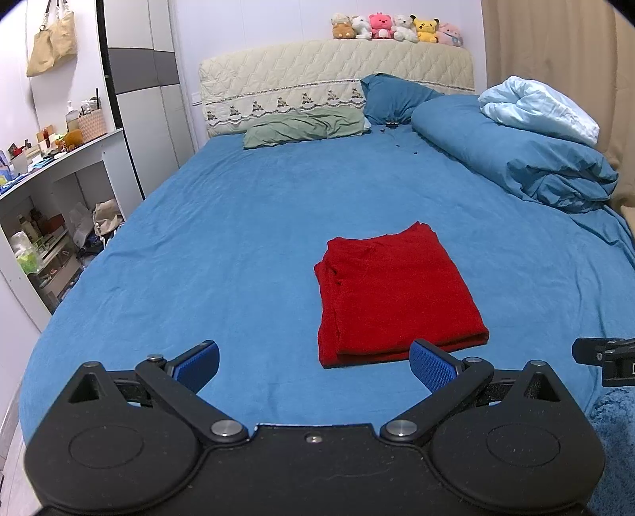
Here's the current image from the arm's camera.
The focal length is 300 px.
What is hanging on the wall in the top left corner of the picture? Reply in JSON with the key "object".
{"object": "a beige bag"}
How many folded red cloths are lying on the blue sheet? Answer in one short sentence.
There is one folded red cloth on the blue sheet.
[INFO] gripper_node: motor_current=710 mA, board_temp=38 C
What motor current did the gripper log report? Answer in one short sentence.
The log reported a motor current of 710 mA.
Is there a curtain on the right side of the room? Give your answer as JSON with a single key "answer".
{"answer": "yes"}
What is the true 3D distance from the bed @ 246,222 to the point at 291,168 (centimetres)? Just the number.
39.6
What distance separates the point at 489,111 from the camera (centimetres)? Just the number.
78.0
